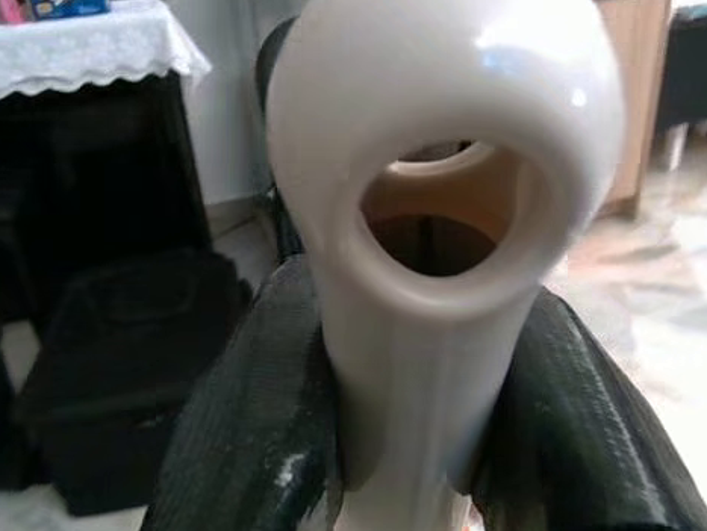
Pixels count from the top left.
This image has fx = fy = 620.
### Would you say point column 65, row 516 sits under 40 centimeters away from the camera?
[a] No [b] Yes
a

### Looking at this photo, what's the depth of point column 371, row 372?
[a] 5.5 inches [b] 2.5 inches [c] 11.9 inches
b

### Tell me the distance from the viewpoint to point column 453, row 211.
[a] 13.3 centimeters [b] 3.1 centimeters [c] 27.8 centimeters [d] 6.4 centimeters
d

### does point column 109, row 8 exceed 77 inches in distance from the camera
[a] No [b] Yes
a

